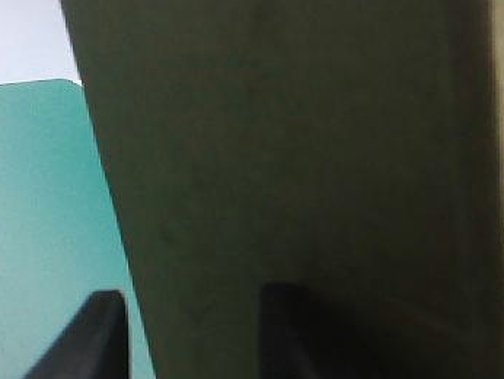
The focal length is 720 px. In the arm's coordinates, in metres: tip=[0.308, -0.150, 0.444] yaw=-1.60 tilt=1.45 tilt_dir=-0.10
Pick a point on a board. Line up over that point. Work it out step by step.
Board: pixel (309, 98)
Where the gripper would land: (196, 339)
Offset right in the image ≈ -0.010 m (measured parallel to the ground, though from here the point appears right of the landing spot)
Offset up in the image ≈ -0.001 m
Image right, in the arm's axes = (cos(yaw), sin(yaw)) = (cos(-1.60), sin(-1.60)) = (-0.029, -1.000)
Image up, in the arm's axes = (-sin(yaw), cos(yaw)) = (1.000, -0.029)
Move = offset right × image right + offset up × image up = -0.010 × (-0.029, -1.000) + (-0.001) × (1.000, -0.029) = (-0.001, 0.010) m
Target = tip + move = (0.308, -0.150) + (-0.001, 0.010) = (0.307, -0.140) m
Distance to move = √((-0.001)² + 0.010²) = 0.010 m
Lined up before moving (within 0.02 m)? 0.010 < 0.02, so yes
